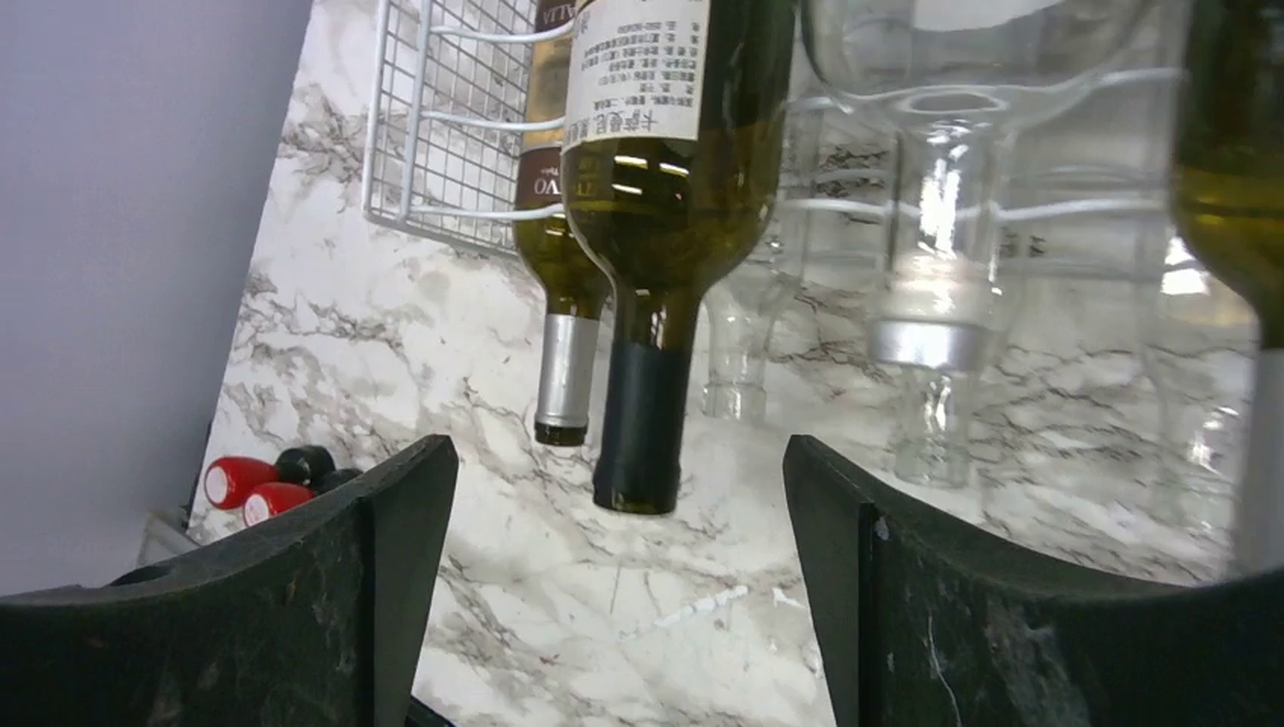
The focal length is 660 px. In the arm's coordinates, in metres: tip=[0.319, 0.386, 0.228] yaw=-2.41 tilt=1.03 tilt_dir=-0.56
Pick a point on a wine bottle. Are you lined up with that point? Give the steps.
Wine bottle: at (1228, 147)
Spot straight below the gripper: (811, 440)
Offset right in the picture ~ 0.131 m
Offset up in the picture ~ 0.070 m
Picture right, in the arm's axes = (cos(yaw), sin(yaw)) = (cos(-2.41), sin(-2.41)) = (-0.744, -0.668)
Picture up, in the arm's axes = (-sin(yaw), cos(yaw)) = (0.668, -0.744)
Move = offset right * picture right + offset up * picture up = 0.131 * (-0.744, -0.668) + 0.070 * (0.668, -0.744) = (-0.051, -0.140) m
Target = tip + move = (0.319, 0.386) + (-0.051, -0.140) = (0.268, 0.246) m
Distance to move = sqrt((-0.051)**2 + (-0.140)**2) = 0.149 m
Lined up (within 0.02 m)? 0.149 >= 0.02, so no
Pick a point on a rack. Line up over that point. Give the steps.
Rack: at (451, 144)
Spot straight below the gripper: (811, 440)
Offset right in the picture ~ -0.235 m
Offset up in the picture ~ 0.204 m
Picture right, in the arm's axes = (cos(yaw), sin(yaw)) = (cos(-2.41), sin(-2.41)) = (-0.744, -0.668)
Picture up, in the arm's axes = (-sin(yaw), cos(yaw)) = (0.668, -0.744)
Move = offset right * picture right + offset up * picture up = -0.235 * (-0.744, -0.668) + 0.204 * (0.668, -0.744) = (0.311, 0.005) m
Target = tip + move = (0.319, 0.386) + (0.311, 0.005) = (0.630, 0.391) m
Distance to move = sqrt(0.311**2 + 0.005**2) = 0.311 m
Already lined up (within 0.02 m)? 0.311 >= 0.02, so no
